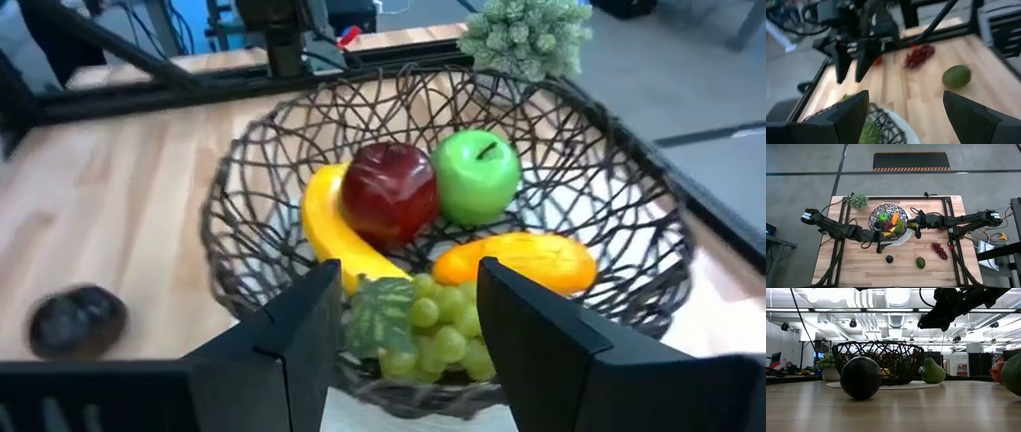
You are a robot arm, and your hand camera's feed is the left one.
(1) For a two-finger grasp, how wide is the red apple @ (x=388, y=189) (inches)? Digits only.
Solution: 2.9
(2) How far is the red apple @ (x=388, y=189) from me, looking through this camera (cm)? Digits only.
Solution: 27.7
